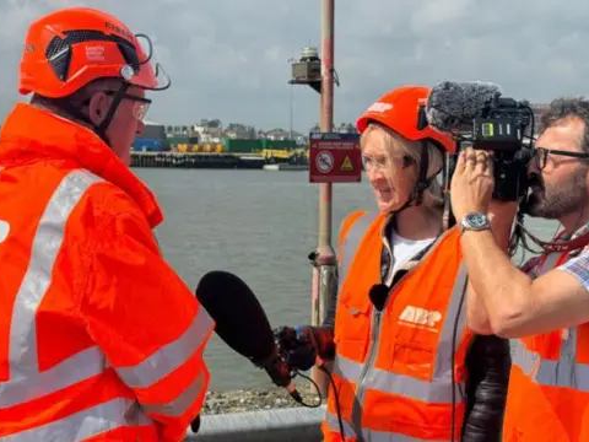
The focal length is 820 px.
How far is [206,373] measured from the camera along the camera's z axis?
1988mm

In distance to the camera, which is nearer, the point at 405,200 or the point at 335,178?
the point at 405,200

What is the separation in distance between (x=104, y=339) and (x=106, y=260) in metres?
0.16

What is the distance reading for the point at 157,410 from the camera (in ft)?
6.07

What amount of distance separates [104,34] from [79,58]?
0.33 ft

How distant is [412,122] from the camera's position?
2.61 metres

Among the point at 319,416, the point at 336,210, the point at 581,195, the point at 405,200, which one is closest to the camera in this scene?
the point at 581,195

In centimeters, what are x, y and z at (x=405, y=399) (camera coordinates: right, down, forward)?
(33, 53, 242)

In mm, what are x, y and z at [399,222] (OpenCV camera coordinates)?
(353, 6, 2744)

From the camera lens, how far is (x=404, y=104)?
261 cm

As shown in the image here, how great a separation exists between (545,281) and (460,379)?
1.89 ft

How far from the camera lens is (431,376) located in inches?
94.6

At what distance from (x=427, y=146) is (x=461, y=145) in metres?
0.34

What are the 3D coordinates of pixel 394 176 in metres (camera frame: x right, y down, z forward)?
(0.32, -0.15, 2.65)

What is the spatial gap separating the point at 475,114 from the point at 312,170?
140 inches

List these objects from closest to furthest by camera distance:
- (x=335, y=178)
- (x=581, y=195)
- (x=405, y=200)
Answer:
(x=581, y=195) → (x=405, y=200) → (x=335, y=178)

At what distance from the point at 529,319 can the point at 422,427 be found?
63 centimetres

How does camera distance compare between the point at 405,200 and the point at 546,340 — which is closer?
the point at 546,340

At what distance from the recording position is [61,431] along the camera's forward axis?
1.76 meters

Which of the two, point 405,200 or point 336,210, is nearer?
point 405,200

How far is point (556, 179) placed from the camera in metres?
2.13

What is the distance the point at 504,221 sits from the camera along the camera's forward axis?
232cm

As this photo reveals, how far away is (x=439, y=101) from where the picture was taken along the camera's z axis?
2.36 metres
